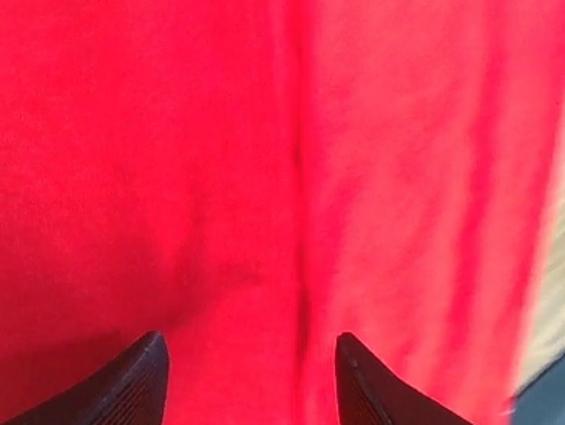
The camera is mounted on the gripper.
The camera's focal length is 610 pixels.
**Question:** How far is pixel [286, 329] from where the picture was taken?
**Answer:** 18.3 cm

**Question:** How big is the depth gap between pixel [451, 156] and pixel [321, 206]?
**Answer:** 3.2 cm

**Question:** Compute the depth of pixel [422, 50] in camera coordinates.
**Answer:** 18.6 cm

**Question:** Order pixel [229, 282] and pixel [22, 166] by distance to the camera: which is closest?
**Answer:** Pixel [22, 166]

